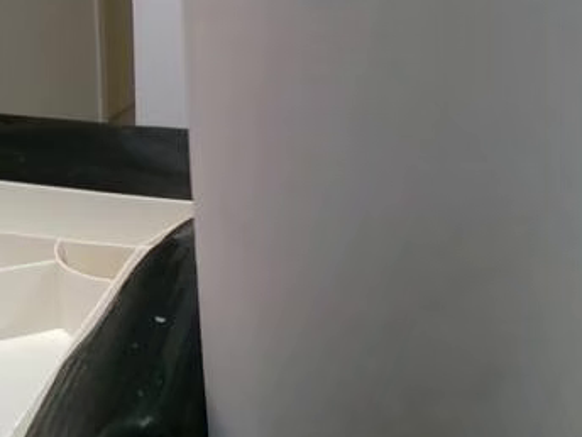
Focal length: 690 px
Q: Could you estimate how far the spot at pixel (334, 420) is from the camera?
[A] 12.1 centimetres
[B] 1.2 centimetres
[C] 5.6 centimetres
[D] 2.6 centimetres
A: C
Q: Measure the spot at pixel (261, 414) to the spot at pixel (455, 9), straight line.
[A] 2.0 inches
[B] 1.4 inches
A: B
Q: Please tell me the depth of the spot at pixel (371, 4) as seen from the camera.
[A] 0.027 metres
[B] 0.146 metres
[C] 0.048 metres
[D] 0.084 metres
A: C
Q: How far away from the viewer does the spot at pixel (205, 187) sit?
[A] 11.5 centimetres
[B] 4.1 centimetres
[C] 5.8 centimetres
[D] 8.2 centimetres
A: C
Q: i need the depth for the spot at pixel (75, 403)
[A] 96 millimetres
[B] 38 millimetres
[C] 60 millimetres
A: C
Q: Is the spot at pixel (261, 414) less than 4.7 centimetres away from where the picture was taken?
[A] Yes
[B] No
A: B
